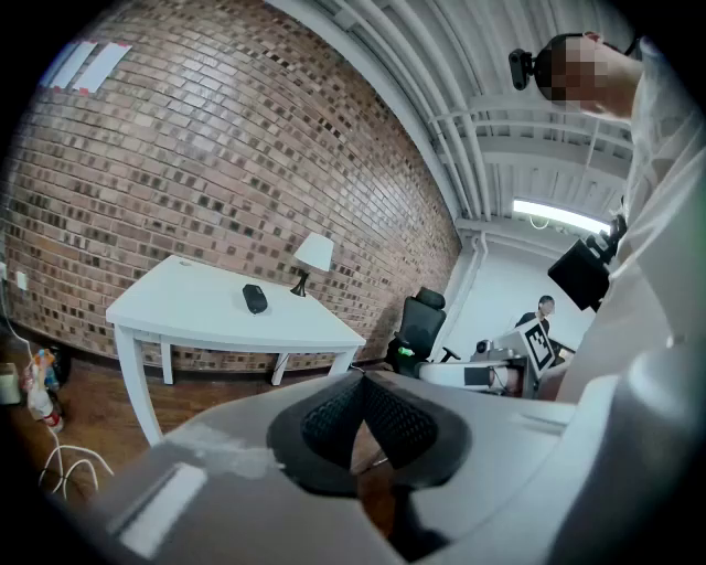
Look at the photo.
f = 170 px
Query: Which is the more distant of pixel (478, 267) and pixel (253, 234)? Answer in JSON.
Result: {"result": "pixel (478, 267)"}
Query: What's the camera's distance to pixel (349, 310) in feet? Answer in JSON.
Result: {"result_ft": 4.7}
Query: Using depth, how far is pixel (349, 310) from pixel (478, 267) in feet? Answer in JSON.
Result: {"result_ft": 7.8}
Query: Taking 10 ft as the threshold, is pixel (467, 147) beyond it from the camera? Answer in JSON.
Result: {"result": false}
